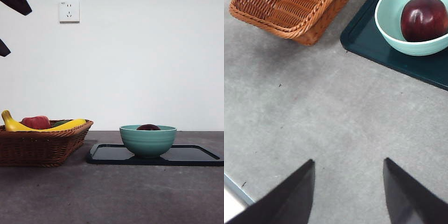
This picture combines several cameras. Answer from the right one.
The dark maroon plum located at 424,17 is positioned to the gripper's right.
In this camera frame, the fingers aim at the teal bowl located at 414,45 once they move up.
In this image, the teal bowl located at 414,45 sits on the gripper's right.
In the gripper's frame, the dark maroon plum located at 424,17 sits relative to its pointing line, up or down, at 5.8 cm up.
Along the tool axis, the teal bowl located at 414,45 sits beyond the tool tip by 20.6 cm.
